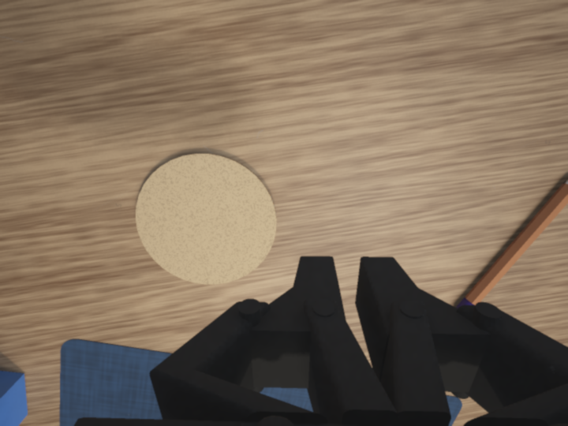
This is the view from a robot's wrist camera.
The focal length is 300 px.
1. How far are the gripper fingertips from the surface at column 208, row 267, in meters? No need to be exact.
0.15 meters
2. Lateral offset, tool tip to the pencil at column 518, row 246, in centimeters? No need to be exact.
15 centimeters to the right
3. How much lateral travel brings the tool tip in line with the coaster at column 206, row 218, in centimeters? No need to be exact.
7 centimeters to the left
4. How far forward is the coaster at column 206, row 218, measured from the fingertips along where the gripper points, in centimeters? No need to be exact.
11 centimeters
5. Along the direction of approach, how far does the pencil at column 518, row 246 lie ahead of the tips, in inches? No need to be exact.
5 inches
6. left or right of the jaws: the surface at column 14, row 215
Left
